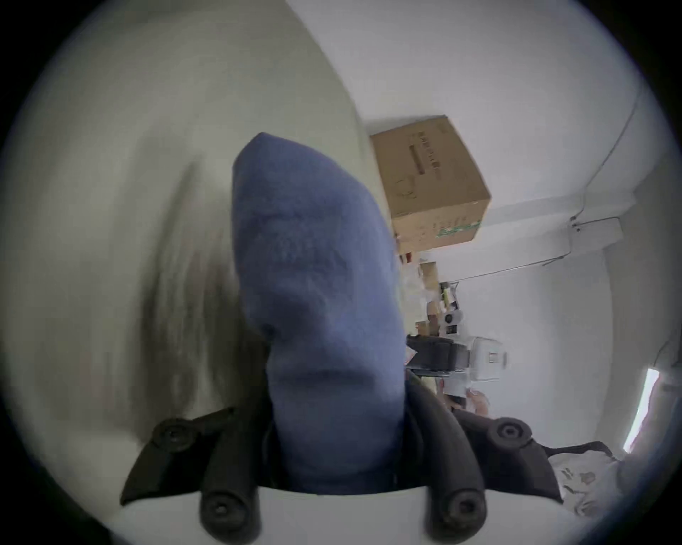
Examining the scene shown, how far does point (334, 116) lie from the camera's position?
1.419ft

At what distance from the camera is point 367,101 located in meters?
0.794

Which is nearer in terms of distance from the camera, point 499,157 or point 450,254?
point 499,157

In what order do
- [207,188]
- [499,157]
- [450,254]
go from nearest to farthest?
[207,188], [499,157], [450,254]

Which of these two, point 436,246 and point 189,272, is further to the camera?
point 436,246

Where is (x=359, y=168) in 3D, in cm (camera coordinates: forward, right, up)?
(59.1, 5.8, 33.7)

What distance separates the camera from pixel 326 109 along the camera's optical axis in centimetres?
37.6

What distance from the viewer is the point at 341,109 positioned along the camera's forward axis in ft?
1.821

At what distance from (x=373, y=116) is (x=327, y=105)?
715 millimetres

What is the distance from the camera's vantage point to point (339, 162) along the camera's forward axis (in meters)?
0.375

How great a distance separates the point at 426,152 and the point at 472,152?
23.66 inches

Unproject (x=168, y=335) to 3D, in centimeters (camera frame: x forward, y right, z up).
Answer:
(6.9, -8.1, -2.9)

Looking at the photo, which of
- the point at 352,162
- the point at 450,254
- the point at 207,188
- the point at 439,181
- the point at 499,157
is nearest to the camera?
the point at 207,188

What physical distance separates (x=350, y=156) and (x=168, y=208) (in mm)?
541

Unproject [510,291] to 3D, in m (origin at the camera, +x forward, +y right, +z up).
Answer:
(2.649, 2.872, -0.307)

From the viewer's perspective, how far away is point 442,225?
3.122 feet

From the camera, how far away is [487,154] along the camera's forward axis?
1077 mm

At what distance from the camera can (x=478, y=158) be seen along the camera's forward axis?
3.715ft

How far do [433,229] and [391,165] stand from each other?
0.403 metres

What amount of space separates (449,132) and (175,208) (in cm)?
127.7

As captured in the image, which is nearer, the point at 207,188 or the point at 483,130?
the point at 207,188

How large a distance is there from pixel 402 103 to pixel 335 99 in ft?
1.903

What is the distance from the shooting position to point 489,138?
3.047 feet
